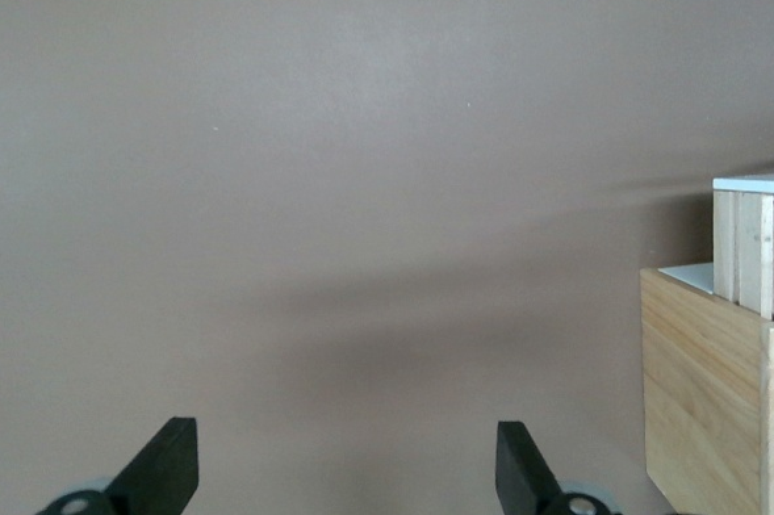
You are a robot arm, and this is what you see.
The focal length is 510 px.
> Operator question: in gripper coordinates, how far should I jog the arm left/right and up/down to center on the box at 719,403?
right: 31.3 cm, down: 11.1 cm
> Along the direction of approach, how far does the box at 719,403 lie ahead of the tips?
28.0 cm
